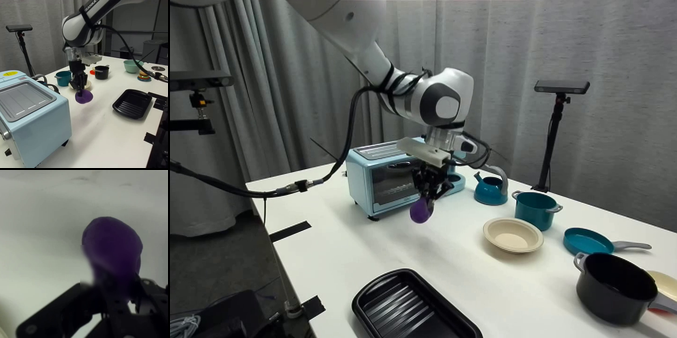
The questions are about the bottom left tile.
Depth comparison of the toy near (114, 240) and the spot at pixel (130, 195): the farther is the spot at pixel (130, 195).
A string stretched from the spot at pixel (28, 247) to the toy near (114, 240) would measure 149mm.
The distance from the camera to the spot at pixel (123, 273) comes out to 138mm.
Of the spot at pixel (144, 226) and the spot at pixel (70, 292), the shallower in depth is the spot at pixel (70, 292).
The estimated depth of the spot at pixel (51, 231) from the camera is 256mm.
